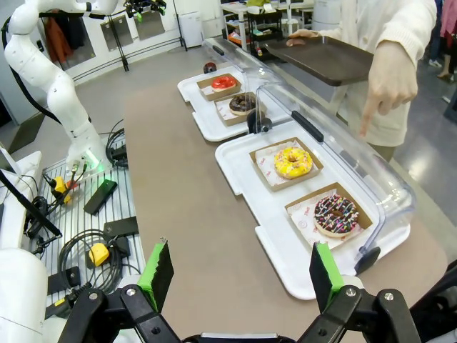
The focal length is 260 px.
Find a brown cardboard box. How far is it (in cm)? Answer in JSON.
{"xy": [311, 174], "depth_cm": 60.3}
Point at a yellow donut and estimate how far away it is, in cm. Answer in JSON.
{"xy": [293, 161], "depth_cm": 63.5}
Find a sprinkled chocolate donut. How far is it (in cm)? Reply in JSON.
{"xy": [335, 212], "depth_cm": 51.1}
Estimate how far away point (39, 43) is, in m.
2.759
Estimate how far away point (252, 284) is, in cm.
47.0
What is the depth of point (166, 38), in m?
3.862
